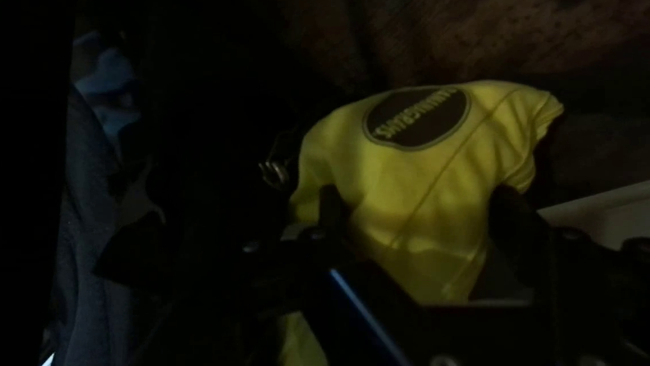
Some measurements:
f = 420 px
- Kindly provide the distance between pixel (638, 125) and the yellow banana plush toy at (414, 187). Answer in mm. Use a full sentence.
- The yellow banana plush toy at (414, 187) lies at a distance from pixel (638, 125) of about 116 mm.
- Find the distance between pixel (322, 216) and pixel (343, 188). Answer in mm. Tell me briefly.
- The 3D distance between pixel (322, 216) and pixel (343, 188) comes to 13 mm.
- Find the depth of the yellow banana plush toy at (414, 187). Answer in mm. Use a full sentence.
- The depth of the yellow banana plush toy at (414, 187) is 138 mm.
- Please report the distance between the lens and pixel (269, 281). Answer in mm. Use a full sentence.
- Seen from the camera, pixel (269, 281) lies at a depth of 113 mm.
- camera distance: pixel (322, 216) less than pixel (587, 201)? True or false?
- true
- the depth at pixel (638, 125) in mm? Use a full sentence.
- From where the picture was taken, pixel (638, 125) is about 175 mm away.
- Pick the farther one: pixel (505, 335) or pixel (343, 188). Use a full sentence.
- Measured from the camera, the farther of pixel (505, 335) and pixel (343, 188) is pixel (343, 188).
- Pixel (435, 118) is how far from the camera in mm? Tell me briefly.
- The camera is separated from pixel (435, 118) by 146 mm.
